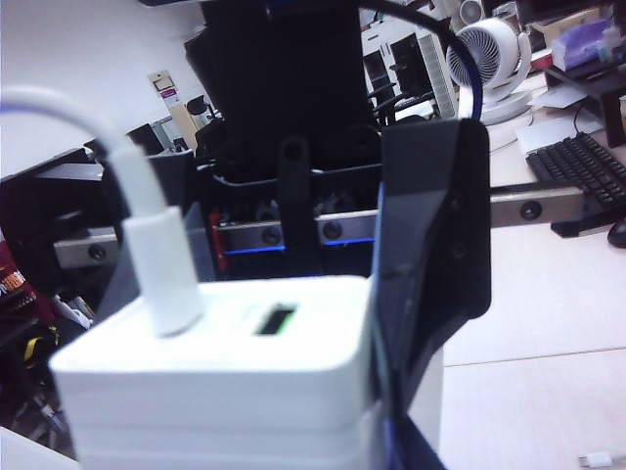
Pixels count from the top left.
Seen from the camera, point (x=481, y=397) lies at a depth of 22 in.
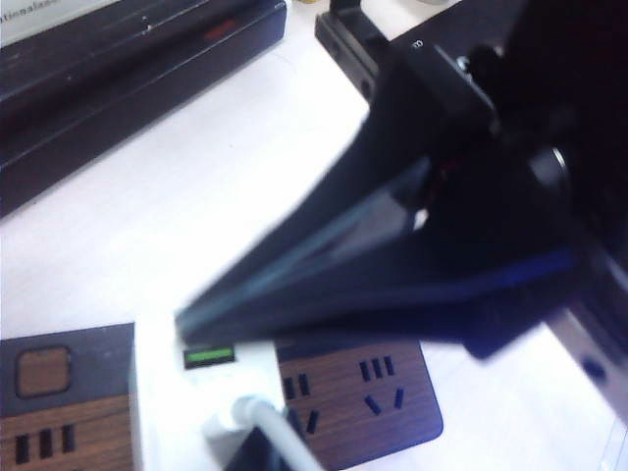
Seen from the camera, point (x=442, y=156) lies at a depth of 4 in.
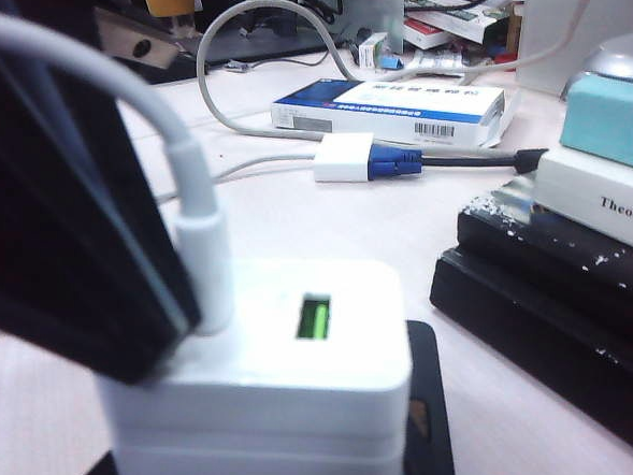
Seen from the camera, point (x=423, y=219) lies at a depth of 12 in.
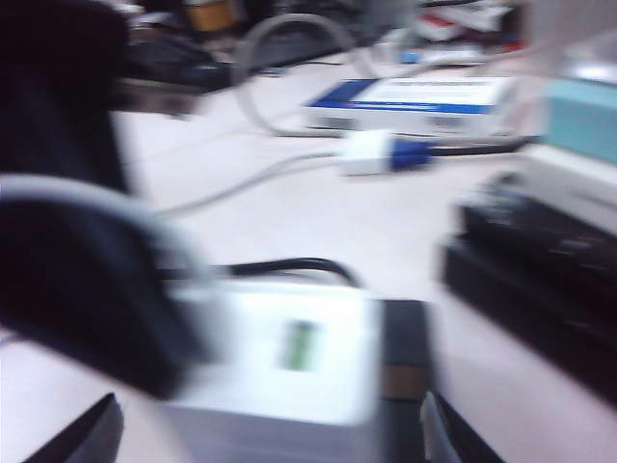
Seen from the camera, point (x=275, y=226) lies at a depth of 13 in.
